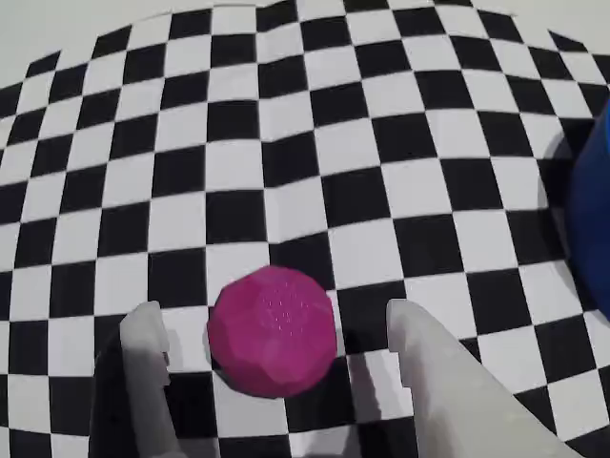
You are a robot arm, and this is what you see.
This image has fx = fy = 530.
- How wide is the pink ball from the gripper's point of view? Use m.
- 0.032 m
